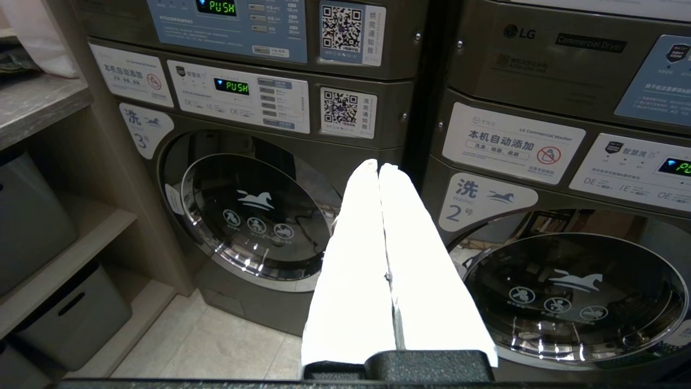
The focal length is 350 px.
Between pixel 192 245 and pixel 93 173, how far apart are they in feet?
1.12

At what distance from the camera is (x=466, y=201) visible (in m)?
0.66

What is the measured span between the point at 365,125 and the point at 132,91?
0.50 m

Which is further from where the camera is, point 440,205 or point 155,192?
point 155,192

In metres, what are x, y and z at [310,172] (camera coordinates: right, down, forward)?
(-0.073, -0.056, 0.742)

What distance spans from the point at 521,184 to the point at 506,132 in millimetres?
105

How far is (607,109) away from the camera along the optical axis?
0.48 m

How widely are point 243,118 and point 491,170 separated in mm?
465

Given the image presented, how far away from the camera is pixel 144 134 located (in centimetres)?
81.2

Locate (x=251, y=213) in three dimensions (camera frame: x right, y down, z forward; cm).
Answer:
(-24.0, 3.7, 90.5)

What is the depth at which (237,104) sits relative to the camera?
2.185ft

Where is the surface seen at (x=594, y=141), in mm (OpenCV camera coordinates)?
(364, -84, 512)

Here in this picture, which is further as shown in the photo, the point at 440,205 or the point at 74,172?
the point at 74,172

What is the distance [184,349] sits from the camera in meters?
1.24

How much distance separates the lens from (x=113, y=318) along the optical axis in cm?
118.3

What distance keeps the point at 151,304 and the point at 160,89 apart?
930 mm

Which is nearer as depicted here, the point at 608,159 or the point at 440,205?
the point at 608,159

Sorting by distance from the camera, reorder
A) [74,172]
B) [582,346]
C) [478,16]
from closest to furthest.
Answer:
[478,16] < [582,346] < [74,172]

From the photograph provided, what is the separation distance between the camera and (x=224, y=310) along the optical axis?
1327mm

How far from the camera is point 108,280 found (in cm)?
113.4

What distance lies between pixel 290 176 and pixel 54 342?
869 mm

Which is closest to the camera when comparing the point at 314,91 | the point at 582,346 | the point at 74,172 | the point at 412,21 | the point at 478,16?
the point at 478,16

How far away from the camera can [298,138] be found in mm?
682
